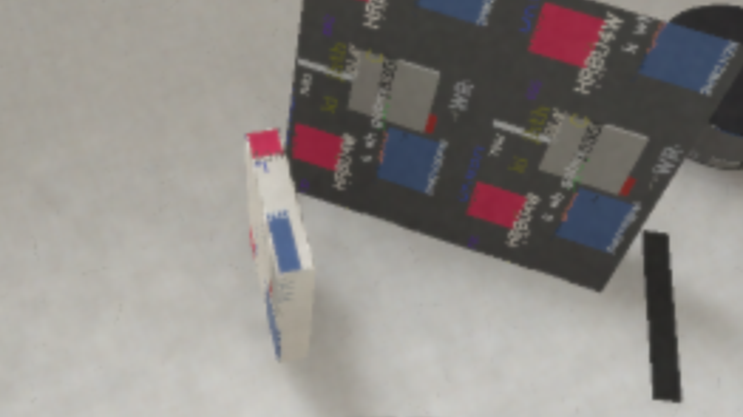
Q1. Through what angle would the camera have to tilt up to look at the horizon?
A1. 57 deg

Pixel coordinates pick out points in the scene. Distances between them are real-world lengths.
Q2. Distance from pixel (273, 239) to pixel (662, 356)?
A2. 185 mm

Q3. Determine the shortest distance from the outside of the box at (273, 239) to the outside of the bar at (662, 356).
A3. 148 mm

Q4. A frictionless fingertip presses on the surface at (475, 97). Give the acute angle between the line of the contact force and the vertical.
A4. 77 deg

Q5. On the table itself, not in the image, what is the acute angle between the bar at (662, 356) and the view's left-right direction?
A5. 84 deg

